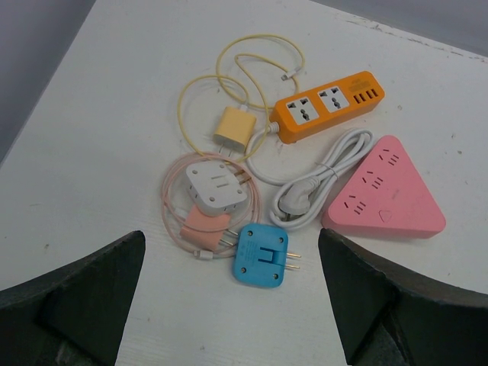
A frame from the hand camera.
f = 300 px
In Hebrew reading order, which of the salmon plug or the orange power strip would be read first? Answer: the orange power strip
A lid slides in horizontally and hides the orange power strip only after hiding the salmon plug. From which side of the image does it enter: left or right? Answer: left
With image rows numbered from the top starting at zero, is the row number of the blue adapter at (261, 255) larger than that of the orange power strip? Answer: yes
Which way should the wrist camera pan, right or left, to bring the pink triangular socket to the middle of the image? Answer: right
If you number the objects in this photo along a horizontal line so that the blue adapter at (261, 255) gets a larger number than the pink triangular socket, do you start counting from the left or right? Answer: right
